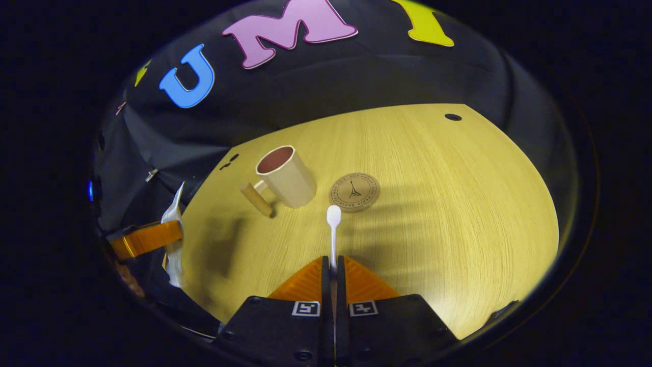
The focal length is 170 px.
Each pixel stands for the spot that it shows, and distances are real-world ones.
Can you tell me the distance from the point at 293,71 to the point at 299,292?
588 millimetres

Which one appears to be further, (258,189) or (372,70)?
(372,70)

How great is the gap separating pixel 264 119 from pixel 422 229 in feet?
2.135

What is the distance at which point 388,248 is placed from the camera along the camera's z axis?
0.193 meters

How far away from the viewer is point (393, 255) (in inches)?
7.19

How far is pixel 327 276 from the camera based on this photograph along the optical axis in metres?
0.105

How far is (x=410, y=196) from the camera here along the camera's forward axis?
23.5cm

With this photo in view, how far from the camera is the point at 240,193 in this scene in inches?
16.28

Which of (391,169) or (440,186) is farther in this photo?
(391,169)

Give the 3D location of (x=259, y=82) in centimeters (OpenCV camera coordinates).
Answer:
(-23.0, -40.9, 41.4)

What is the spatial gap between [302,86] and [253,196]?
0.439 m

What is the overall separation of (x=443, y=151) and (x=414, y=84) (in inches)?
13.14

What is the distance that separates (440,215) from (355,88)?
490 millimetres

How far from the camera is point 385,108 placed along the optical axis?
489 mm

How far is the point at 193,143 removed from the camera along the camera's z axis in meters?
0.605

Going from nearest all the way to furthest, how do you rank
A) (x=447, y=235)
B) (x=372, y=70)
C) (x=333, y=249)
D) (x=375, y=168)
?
(x=333, y=249) → (x=447, y=235) → (x=375, y=168) → (x=372, y=70)

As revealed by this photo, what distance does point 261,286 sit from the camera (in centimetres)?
20.9

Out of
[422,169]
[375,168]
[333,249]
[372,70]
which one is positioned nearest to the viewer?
[333,249]

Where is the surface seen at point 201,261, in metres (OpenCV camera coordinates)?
(-0.324, 0.216, 0.290)

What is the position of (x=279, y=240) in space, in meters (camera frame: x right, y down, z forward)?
(-0.082, 0.104, 0.264)

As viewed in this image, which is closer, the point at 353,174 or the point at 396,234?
the point at 396,234

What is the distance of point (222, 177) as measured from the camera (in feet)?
1.777

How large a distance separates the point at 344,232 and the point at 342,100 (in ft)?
1.602
